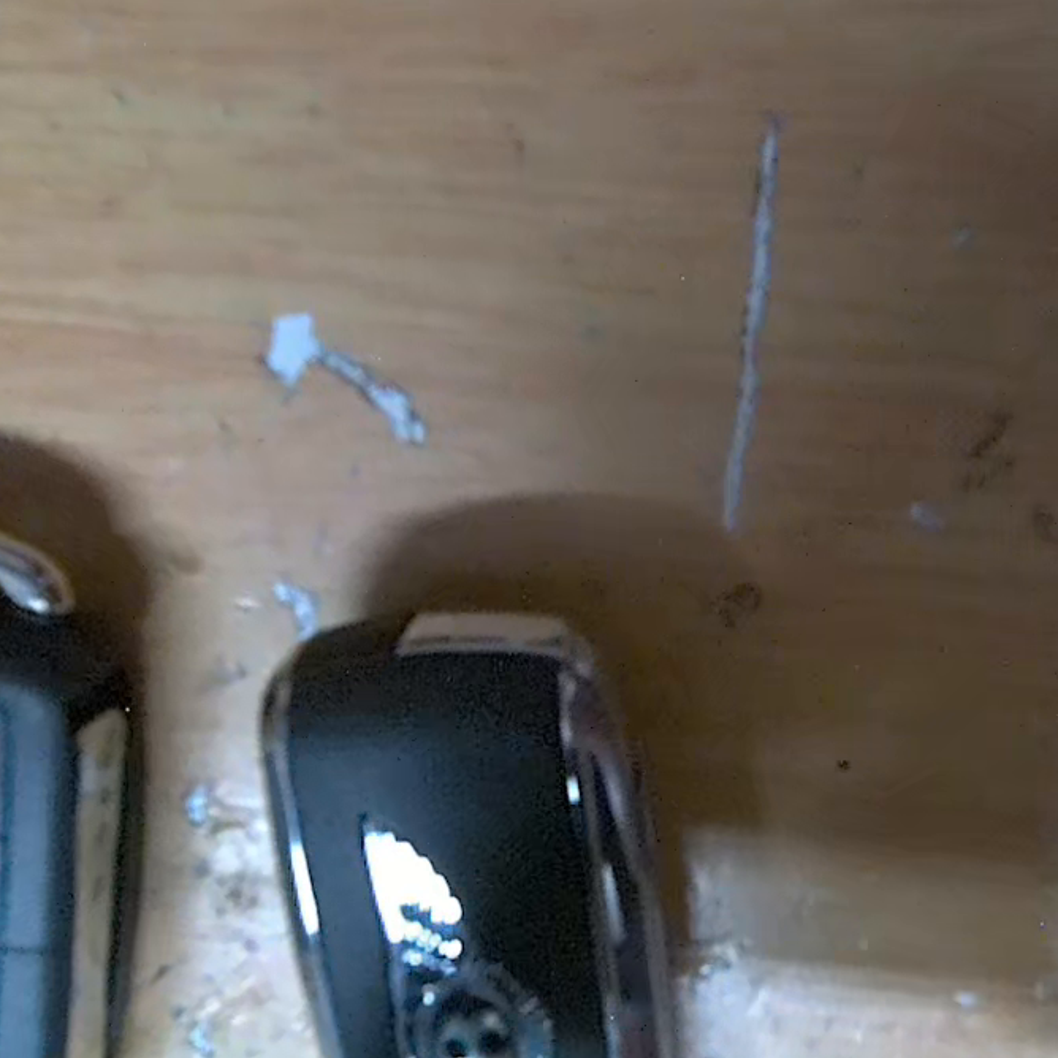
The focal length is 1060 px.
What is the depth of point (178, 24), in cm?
9.0
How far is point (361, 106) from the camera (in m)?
0.091
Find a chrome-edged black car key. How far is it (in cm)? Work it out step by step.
Pixel: (479, 949)
Endpoints: (305, 977), (663, 912)
Apparent size = √((663 - 305)² + (977 - 912)²) = 364 px
Actual size ≈ 3.2 cm
Distance from the camera = focal length · actual size / apparent size = 1060 · 3.2 / 364 = 9.3 cm
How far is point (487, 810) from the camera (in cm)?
8.9
